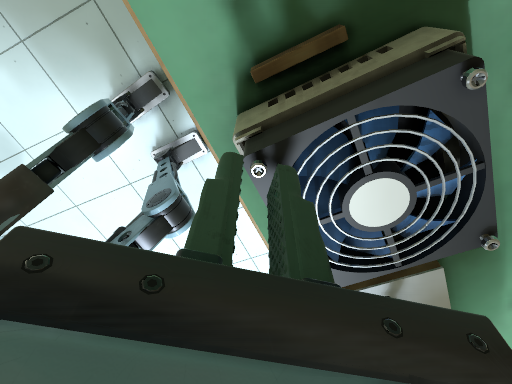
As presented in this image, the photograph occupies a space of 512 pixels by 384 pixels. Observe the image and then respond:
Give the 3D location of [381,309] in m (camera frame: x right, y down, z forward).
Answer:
(0.028, 0.026, 0.067)

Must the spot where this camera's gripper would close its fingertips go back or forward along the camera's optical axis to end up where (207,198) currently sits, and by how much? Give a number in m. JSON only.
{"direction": "back", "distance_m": 0.045}

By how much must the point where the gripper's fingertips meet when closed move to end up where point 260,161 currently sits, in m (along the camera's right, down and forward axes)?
(0.002, -0.008, 0.002)

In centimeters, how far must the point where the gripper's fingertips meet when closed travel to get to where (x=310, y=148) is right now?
3.9

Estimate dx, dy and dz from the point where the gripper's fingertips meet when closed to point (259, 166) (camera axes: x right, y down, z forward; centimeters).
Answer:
(0.2, -0.5, 0.1)

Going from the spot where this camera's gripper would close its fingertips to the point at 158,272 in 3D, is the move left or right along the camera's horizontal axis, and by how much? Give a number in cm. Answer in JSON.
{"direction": "left", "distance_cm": 1.9}

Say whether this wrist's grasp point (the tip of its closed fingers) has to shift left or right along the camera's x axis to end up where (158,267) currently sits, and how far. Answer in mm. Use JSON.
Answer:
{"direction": "left", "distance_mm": 20}

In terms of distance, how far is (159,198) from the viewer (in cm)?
67.5

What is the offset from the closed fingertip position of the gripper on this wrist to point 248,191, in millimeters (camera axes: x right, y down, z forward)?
(-6, 8, 95)

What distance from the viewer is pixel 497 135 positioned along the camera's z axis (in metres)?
0.218

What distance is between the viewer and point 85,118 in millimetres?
549

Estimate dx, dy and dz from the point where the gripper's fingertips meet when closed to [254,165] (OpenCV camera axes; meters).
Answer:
(-0.001, -0.005, 0.001)

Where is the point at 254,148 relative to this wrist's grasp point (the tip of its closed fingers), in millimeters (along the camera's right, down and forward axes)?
(-1, -15, 10)

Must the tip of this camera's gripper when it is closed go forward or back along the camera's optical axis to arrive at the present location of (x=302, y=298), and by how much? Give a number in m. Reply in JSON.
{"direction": "back", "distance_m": 0.089}

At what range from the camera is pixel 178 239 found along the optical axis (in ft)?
4.372

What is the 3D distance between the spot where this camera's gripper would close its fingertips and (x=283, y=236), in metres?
0.055

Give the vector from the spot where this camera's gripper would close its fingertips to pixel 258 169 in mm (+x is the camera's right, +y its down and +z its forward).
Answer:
(1, -4, 5)
